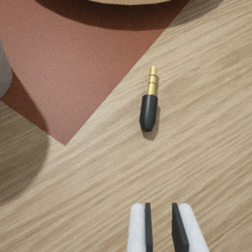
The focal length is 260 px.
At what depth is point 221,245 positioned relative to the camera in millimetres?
174

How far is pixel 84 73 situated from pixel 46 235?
0.415ft

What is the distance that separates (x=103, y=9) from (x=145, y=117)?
0.125m

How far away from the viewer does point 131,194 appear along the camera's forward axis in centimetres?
18.5

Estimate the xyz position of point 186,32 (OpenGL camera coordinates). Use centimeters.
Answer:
(5.8, 9.0, -24.8)

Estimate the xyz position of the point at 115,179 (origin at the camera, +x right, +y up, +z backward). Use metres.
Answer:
(-0.008, -0.038, -0.189)

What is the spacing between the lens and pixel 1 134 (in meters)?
0.199

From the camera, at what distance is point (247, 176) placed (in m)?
0.194

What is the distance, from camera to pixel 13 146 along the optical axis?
0.642 feet

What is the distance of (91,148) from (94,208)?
43 mm

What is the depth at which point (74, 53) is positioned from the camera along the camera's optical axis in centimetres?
23.1

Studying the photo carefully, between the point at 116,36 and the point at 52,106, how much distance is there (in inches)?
3.47

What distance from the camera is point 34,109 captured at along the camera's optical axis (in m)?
0.208

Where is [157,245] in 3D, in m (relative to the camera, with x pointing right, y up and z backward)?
(0.021, -0.079, -0.172)

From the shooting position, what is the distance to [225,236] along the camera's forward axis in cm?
17.6

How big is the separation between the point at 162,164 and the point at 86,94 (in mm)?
83

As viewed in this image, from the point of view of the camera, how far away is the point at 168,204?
0.183 meters
